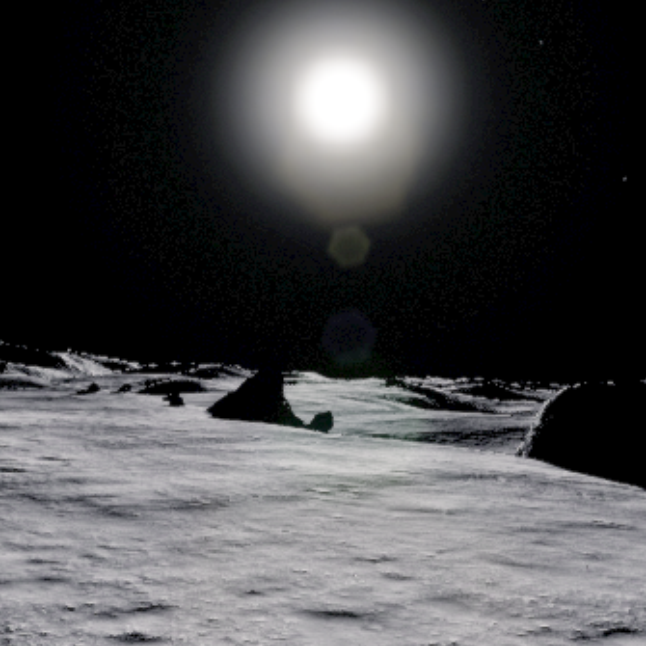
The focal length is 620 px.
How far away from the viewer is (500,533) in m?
13.1

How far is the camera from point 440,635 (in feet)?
24.5

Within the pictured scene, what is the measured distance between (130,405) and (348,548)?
2232 inches

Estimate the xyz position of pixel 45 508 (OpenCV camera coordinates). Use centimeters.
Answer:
(-652, 437, 1517)

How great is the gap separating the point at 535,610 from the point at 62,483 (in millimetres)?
14869

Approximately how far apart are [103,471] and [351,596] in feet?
48.2

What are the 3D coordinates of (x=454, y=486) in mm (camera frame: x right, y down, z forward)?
(4153, 5144, 19508)

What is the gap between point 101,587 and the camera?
9.20 meters

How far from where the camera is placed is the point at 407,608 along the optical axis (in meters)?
8.40

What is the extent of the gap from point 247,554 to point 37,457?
54.0ft

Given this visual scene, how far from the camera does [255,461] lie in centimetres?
2470

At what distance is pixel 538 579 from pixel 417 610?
2.60 m

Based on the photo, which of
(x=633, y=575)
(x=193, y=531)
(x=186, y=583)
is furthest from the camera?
(x=193, y=531)

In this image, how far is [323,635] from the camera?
743cm

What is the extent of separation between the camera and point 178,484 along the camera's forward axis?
18793 millimetres

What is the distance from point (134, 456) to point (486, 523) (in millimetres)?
16300

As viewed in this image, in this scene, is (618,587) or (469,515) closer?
(618,587)

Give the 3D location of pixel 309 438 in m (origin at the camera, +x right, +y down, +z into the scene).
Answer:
(-0.68, 6.58, 35.56)

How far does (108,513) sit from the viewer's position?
47.8ft

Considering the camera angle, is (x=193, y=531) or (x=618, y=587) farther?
(x=193, y=531)

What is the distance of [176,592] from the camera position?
898 centimetres

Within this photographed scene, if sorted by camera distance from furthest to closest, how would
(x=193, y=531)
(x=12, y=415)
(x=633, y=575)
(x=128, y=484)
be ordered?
(x=12, y=415), (x=128, y=484), (x=193, y=531), (x=633, y=575)

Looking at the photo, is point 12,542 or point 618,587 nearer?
point 618,587
